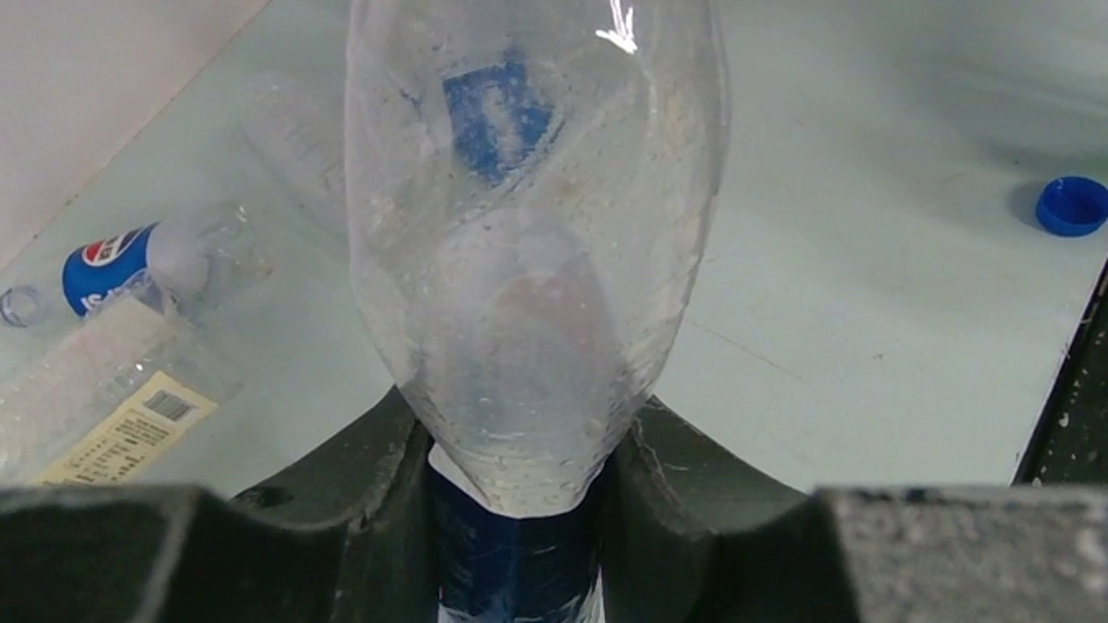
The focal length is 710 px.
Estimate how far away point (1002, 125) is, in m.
0.397
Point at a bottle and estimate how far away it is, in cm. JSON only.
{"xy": [194, 251], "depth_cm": 48.0}
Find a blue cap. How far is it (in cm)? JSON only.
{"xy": [1077, 199], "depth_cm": 35.5}
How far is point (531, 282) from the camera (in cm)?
7.3
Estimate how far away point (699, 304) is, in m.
0.395
